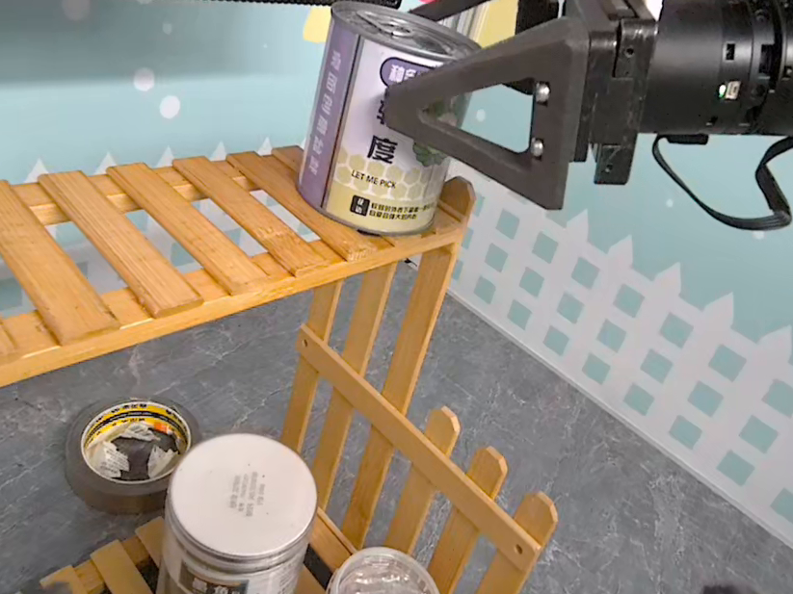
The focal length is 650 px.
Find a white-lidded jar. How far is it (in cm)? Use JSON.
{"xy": [241, 495], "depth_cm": 36.3}
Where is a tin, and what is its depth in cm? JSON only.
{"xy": [369, 178], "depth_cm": 29.6}
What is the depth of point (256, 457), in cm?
38.8
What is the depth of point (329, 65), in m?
0.29
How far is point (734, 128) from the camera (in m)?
0.28
